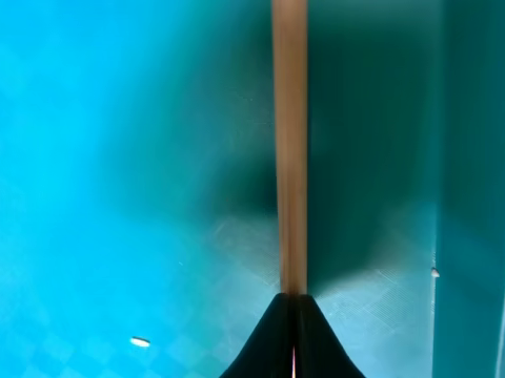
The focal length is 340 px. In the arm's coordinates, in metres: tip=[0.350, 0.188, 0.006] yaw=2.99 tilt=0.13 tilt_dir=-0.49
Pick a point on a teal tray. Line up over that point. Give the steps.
Teal tray: at (119, 211)
Where the gripper would land: (296, 289)
Error right in the image: about -0.056 m
Error up in the image: about 0.021 m
Image right, in the arm's axes = (cos(yaw), sin(yaw)) = (cos(2.99), sin(2.99)) = (-0.989, 0.151)
Image up, in the arm's axes = (-sin(yaw), cos(yaw)) = (-0.151, -0.989)
Move = error right * image right + error up * image up = -0.056 * (-0.989, 0.151) + 0.021 * (-0.151, -0.989) = (0.052, -0.029) m
New position = tip + move = (0.350, 0.188) + (0.052, -0.029) = (0.402, 0.159) m
Distance to move = sqrt(0.052^2 + (-0.029)^2) = 0.060 m
Already lined up (within 0.02 m)? 0.060 >= 0.02, so no
